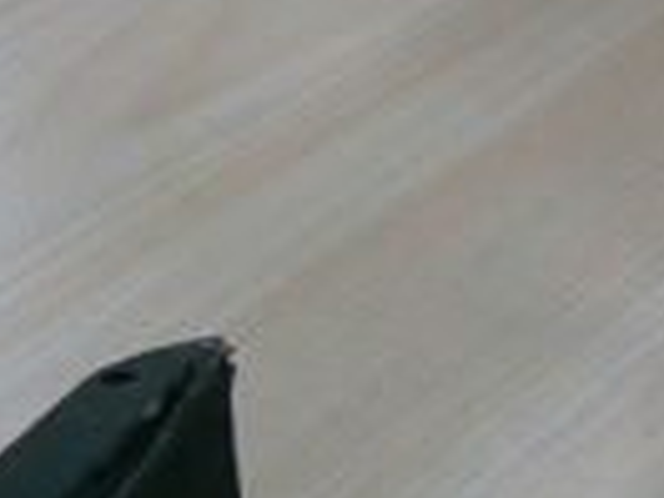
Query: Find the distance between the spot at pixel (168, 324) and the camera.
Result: Approximately 18.1cm.
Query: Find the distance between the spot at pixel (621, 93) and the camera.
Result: Approximately 19.8cm.
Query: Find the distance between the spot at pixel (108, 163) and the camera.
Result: Approximately 20.8cm.
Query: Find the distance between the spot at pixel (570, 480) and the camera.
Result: Approximately 14.8cm.
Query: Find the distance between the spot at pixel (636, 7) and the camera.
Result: Approximately 21.4cm.
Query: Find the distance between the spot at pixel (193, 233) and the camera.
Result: Approximately 19.3cm.
